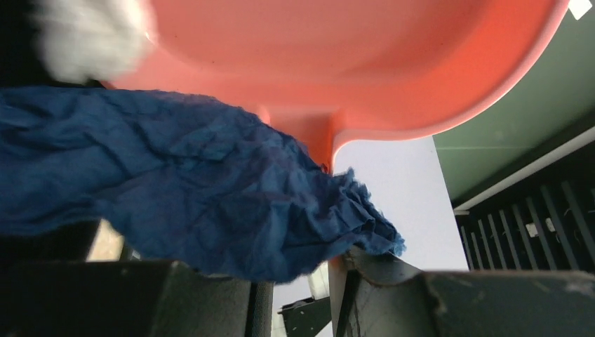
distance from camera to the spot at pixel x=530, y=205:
243.2 centimetres
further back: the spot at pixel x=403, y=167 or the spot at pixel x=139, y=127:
the spot at pixel x=403, y=167
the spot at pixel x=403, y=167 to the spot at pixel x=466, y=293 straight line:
120.2 centimetres
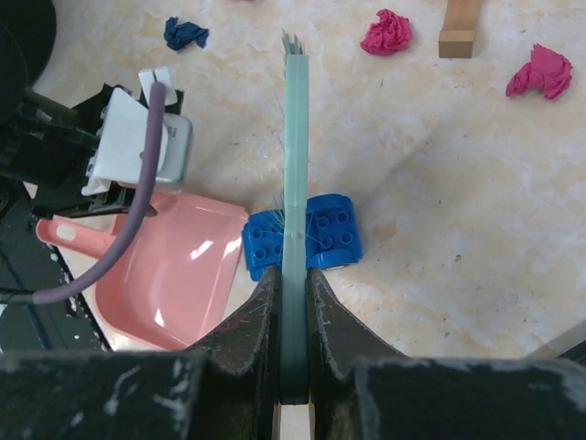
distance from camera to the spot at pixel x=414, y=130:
31.5 centimetres
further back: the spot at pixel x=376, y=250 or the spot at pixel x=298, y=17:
the spot at pixel x=298, y=17
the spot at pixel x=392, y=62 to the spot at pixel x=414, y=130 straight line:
6.4 centimetres
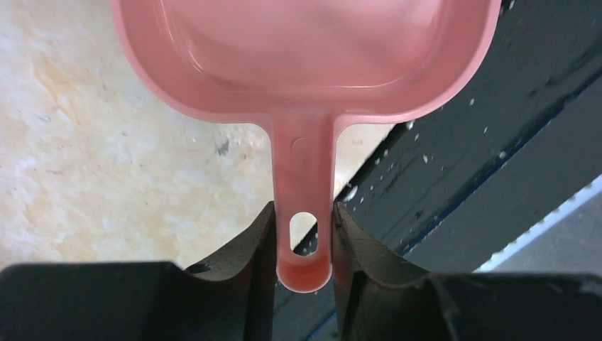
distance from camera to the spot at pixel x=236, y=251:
8.8 centimetres
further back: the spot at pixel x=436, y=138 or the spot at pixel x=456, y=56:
the spot at pixel x=436, y=138
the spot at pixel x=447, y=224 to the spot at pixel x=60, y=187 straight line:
26.3 centimetres
